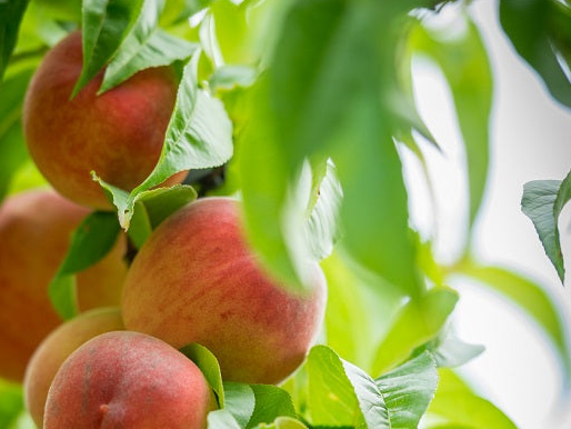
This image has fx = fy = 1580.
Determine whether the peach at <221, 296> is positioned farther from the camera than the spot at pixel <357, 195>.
Yes

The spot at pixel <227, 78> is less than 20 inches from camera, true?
No

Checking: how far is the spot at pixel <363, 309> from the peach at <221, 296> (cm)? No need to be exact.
27 centimeters

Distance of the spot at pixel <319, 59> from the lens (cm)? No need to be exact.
43 centimeters

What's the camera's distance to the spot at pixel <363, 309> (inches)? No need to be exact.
34 inches

